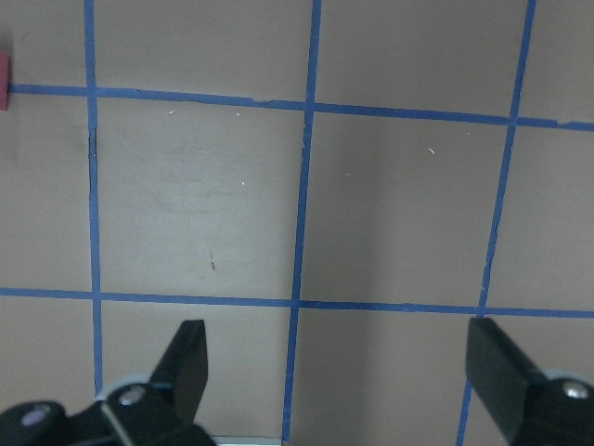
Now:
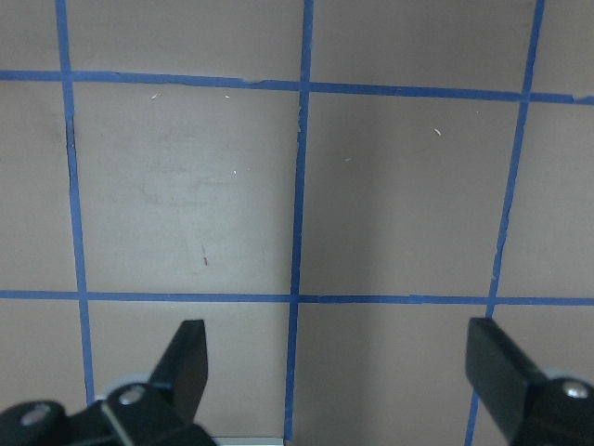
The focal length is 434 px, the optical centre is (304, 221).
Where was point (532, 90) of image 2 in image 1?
[519, 115]
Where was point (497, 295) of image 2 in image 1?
[487, 305]
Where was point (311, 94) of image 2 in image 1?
[315, 113]
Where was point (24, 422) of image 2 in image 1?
on the gripper
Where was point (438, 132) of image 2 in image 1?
[432, 151]
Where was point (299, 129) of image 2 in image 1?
[303, 145]
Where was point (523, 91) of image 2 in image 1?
[511, 116]
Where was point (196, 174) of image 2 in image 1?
[207, 184]
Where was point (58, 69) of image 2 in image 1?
[84, 85]
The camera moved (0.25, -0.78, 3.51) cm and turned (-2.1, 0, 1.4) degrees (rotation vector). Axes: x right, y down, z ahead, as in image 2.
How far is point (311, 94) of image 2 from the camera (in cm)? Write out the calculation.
Match in image 1: (315, 113)
Lens distortion: small
With the camera's turn undone = (315, 113) rotated by (2.1, 0, -1.4) degrees = (312, 96)
Shift in y = 96 - 94 = 2 px, too small to triangulate
Depth by eye ≈ 45.6 cm
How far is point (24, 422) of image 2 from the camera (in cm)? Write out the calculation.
Match in image 1: it moves with the camera, so can't triangulate
Depth by eye ≈ 8.9 cm
